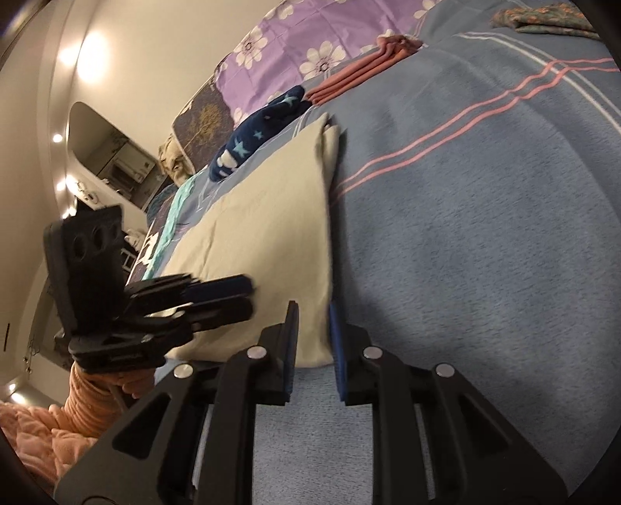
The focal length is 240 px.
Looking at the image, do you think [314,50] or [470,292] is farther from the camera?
[314,50]

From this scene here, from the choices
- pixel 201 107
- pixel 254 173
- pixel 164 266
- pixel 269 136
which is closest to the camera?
pixel 254 173

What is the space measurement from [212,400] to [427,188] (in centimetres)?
15.0

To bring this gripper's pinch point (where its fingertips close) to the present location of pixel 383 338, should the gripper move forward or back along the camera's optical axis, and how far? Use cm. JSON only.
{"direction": "back", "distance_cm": 2.2}

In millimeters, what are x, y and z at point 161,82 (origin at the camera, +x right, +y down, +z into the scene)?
(-1049, -1145, 1121)

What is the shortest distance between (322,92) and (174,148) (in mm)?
1461

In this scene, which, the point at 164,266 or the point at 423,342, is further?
the point at 164,266

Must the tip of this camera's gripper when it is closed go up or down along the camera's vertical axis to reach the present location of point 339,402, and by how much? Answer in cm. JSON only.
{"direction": "down", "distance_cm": 4.1}

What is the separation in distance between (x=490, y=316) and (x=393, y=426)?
0.064 meters

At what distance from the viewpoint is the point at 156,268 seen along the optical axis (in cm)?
75.3

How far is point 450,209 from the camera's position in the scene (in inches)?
4.41

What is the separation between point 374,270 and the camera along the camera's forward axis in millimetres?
130

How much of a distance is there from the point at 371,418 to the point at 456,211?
111 millimetres

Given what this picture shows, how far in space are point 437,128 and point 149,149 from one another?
90.64 inches

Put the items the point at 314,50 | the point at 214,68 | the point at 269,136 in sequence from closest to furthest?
the point at 269,136 < the point at 314,50 < the point at 214,68

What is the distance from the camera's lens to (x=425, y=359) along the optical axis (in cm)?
8.8

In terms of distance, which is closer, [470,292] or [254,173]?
[470,292]

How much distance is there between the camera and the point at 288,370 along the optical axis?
7.6cm

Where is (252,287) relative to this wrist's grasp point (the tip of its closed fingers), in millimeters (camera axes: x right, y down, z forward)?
(-46, -6, 47)

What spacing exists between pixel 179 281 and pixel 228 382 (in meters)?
0.149

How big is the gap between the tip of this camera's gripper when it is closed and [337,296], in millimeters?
18

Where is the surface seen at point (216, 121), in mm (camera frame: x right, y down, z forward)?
(-560, -742, 1186)

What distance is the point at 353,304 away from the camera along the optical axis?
0.128 meters

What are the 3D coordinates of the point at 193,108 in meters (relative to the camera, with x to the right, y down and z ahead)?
(-0.754, -0.884, 1.197)

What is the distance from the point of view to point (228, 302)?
0.162 m

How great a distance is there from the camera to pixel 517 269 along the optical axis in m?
0.074

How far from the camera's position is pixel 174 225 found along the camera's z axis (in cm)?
85.4
